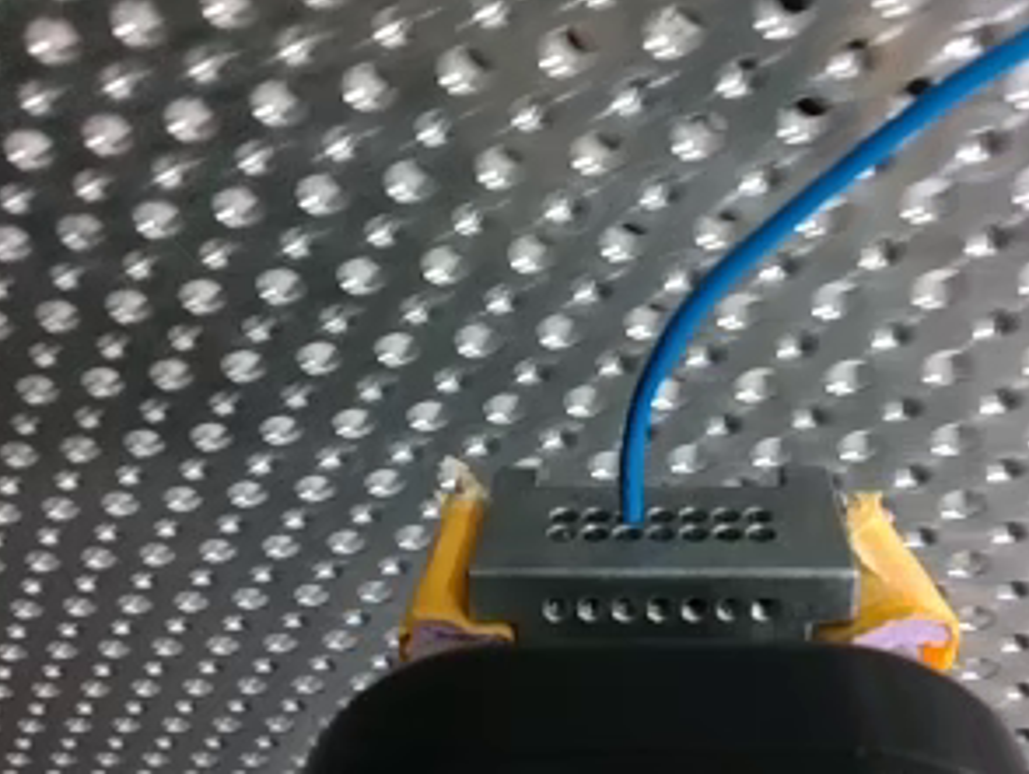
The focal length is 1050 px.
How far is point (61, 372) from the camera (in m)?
0.262
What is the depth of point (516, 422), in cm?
24.9
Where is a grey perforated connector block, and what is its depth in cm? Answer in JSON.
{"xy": [733, 572], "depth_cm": 10.8}
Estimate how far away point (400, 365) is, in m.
0.244
